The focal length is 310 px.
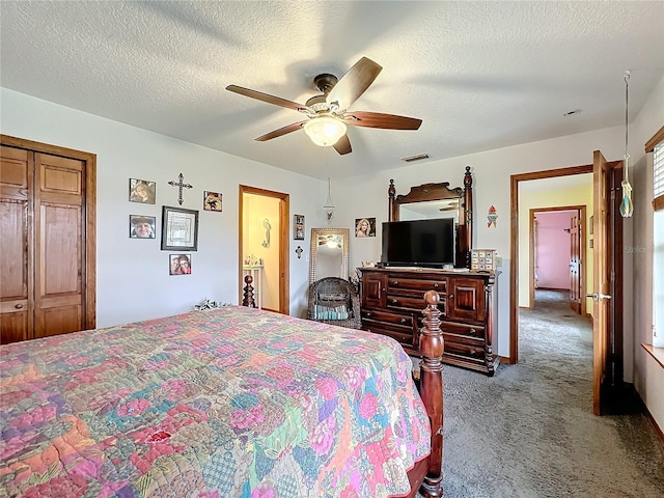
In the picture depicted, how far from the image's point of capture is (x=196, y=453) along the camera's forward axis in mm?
749

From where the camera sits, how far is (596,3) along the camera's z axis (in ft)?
4.89

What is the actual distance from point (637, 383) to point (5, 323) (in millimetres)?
5217

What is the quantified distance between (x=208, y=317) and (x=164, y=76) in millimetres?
1726

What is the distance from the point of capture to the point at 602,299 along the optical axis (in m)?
2.34

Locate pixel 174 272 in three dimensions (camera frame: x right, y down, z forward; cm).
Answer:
(-173, 26, 340)

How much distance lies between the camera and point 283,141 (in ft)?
11.3

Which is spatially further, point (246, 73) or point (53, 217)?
point (53, 217)

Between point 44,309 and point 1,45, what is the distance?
1.93 meters

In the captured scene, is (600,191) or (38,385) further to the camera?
(600,191)

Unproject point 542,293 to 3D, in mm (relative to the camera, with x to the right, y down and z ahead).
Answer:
(6088, 1278, 8945)

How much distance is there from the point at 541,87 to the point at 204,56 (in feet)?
7.70

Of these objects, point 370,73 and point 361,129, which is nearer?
point 370,73

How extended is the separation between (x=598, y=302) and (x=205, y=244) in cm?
383

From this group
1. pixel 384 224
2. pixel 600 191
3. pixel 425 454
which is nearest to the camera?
pixel 425 454

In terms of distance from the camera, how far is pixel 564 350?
13.1 feet

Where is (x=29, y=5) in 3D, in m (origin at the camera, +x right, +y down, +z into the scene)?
(-1.51, -1.22, 1.54)

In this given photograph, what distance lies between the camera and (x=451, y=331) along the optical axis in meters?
3.46

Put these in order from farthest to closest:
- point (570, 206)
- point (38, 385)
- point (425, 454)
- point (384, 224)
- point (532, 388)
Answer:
point (570, 206) > point (384, 224) > point (532, 388) > point (425, 454) > point (38, 385)

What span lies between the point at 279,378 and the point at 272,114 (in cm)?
232

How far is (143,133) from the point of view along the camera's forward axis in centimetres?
314

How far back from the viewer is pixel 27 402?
101 centimetres

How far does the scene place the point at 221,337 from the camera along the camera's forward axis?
1.72 meters
